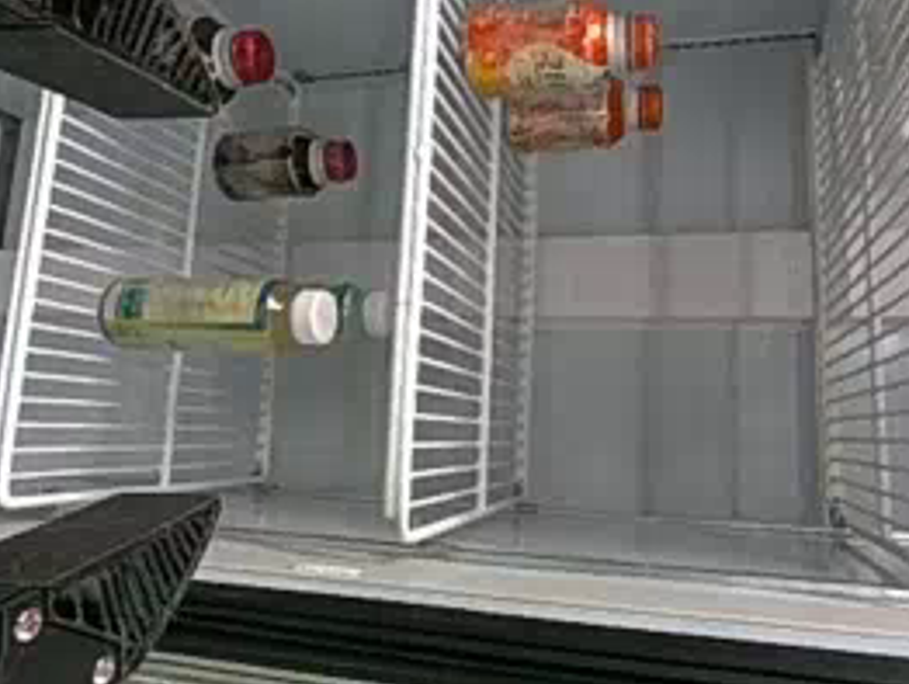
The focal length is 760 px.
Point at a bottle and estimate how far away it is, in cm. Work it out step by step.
Location: (553, 46)
Opposite edges: (465, 53), (658, 38)
Size in pixels = sqrt((658 - 465)^2 + (53 - 38)^2) = 194 px
Real size ≈ 13.1 cm
Depth = focal length * real size / size in pixels = 760 * 13.1 / 194 = 51.3 cm
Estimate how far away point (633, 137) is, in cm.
78.7
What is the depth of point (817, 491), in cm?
69.2
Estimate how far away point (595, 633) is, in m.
0.289
